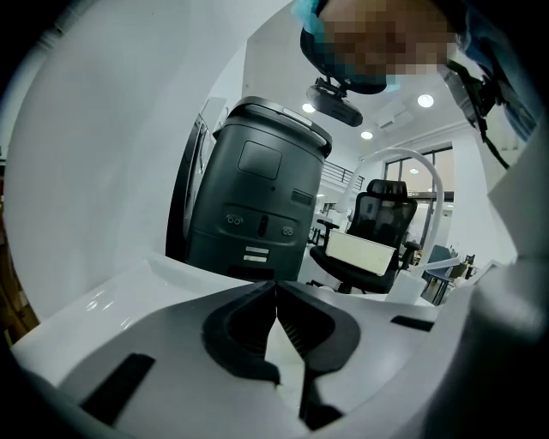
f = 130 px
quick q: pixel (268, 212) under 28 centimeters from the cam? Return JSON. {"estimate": false}
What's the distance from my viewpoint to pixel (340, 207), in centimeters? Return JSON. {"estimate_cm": 27.8}
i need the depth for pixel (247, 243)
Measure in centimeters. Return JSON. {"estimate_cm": 48.3}
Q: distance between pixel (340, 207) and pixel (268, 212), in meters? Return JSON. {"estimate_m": 0.278}
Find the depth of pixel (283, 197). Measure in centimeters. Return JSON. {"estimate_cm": 50.4}
